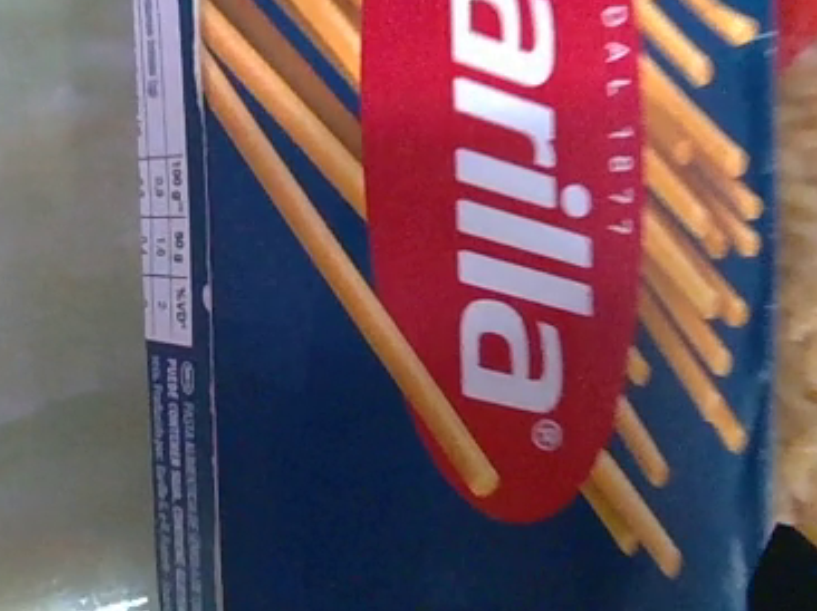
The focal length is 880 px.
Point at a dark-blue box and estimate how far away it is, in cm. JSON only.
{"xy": [505, 148], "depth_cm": 9.1}
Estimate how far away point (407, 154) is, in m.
0.089
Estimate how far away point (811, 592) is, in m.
0.087
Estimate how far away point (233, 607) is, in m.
0.091
